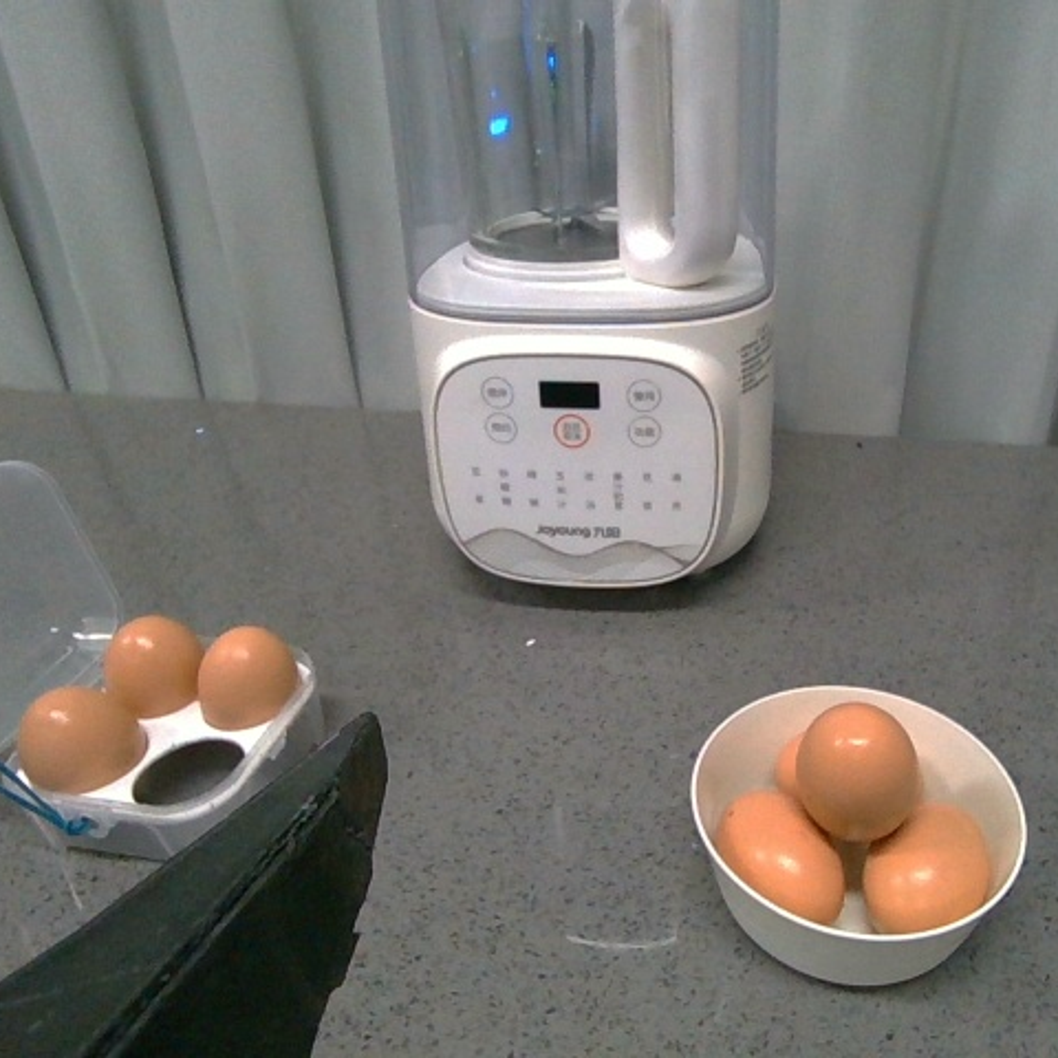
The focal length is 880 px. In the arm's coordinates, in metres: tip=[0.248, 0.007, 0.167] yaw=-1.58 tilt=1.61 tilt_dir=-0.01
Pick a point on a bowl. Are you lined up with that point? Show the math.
Bowl: at (845, 951)
Spot straight below the gripper: below the image
Error right in the image ≈ 0.049 m
Error up in the image ≈ 0.114 m
Image right, in the arm's axes = (cos(yaw), sin(yaw)) = (cos(-1.58), sin(-1.58)) = (-0.009, -1.000)
Image up, in the arm's axes = (-sin(yaw), cos(yaw)) = (1.000, -0.009)
Move = error right × image right + error up × image up = 0.049 × (-0.009, -1.000) + 0.114 × (1.000, -0.009) = (0.114, -0.050) m
Target = tip + move = (0.248, 0.007) + (0.114, -0.050) = (0.362, -0.043) m
Distance to move = √(0.114² + (-0.050)²) = 0.124 m
Lined up (within 0.02 m)? 0.124 ≥ 0.02, so no
